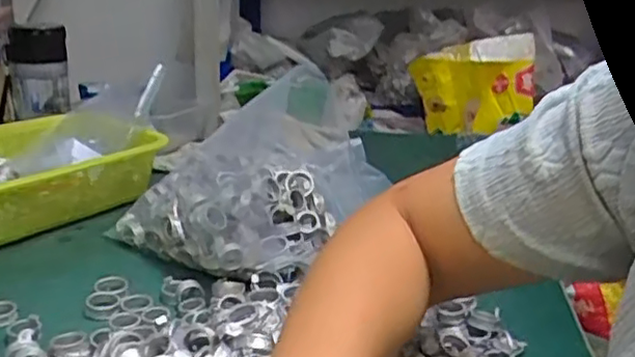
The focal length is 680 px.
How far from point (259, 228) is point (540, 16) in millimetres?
1592

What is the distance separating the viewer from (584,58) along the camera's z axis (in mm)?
2053

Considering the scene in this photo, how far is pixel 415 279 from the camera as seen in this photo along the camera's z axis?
1.231 feet

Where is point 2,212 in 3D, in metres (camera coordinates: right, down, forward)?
(-0.315, 0.034, 0.675)

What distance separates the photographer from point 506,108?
1790 millimetres

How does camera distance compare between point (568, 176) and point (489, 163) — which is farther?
point (489, 163)

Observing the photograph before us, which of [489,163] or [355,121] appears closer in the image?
[489,163]

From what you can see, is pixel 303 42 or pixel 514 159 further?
pixel 303 42

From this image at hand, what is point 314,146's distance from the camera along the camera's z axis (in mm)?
917

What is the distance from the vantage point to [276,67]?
6.926ft

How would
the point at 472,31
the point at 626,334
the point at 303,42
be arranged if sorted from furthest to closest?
the point at 303,42, the point at 472,31, the point at 626,334

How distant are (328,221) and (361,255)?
0.819 ft

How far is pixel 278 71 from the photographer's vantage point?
6.836 feet

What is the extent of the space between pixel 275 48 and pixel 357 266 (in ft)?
6.06

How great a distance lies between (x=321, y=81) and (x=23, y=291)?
5.372ft

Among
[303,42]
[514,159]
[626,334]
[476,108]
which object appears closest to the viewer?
[626,334]

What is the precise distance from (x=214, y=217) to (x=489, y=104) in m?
1.35

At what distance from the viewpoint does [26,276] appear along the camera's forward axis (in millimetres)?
598

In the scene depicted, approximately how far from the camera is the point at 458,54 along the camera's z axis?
1.77 meters

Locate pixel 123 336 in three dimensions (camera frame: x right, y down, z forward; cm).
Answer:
(-13.2, 10.8, 46.1)

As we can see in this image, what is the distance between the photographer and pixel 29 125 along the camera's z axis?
81.5 cm

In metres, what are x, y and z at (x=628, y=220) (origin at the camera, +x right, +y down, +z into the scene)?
(0.139, 0.019, 0.303)

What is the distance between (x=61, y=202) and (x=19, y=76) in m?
0.24
